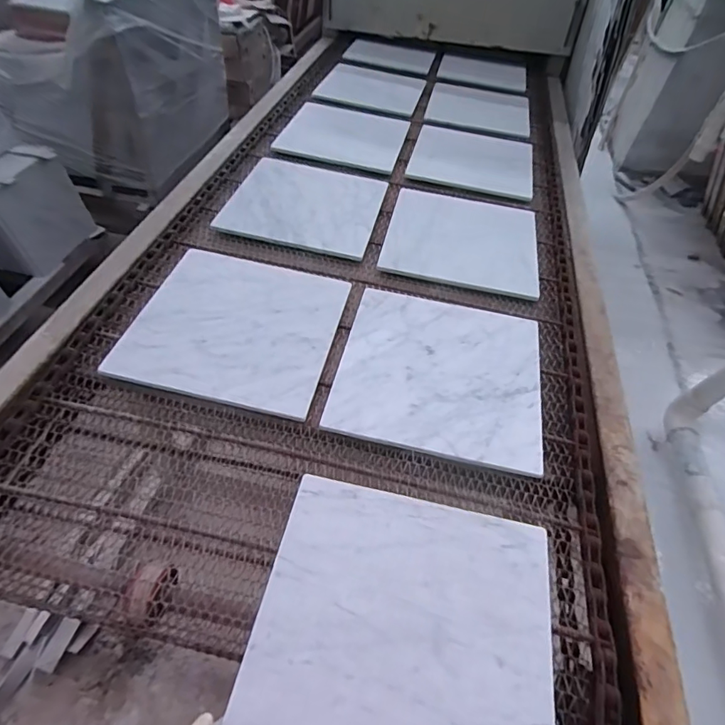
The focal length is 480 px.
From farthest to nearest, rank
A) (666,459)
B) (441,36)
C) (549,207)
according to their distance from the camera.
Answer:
(441,36) > (666,459) > (549,207)

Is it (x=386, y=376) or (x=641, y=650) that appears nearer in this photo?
(x=641, y=650)

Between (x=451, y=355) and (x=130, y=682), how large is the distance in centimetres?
98.1

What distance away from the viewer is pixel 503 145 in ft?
4.08

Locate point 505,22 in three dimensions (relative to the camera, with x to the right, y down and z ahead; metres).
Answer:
(0.488, -1.163, 1.652)

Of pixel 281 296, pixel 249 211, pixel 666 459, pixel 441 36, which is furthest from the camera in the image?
pixel 441 36

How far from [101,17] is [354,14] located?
77.6 centimetres

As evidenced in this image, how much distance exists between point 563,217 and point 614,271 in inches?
57.01

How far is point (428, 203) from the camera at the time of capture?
3.442 feet

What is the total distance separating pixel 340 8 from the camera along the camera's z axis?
1610 mm

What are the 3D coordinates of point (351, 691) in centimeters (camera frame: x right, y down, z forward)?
(-1.0, 31.2, 45.7)

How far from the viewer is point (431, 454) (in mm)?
637

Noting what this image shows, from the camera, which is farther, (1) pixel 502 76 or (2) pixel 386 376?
(1) pixel 502 76

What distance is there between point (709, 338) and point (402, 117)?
1.50 m

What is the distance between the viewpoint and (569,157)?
127.3 cm

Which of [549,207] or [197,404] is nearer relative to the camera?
[197,404]

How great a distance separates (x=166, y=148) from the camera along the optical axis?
1937 millimetres

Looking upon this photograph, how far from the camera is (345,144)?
1.22m

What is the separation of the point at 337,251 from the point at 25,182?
3.893 ft

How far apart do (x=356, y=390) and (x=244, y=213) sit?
1.603 ft

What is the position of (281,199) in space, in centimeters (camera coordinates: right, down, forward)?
(-16.8, -34.0, 100.5)

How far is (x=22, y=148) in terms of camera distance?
1551 mm

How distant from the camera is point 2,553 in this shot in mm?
547
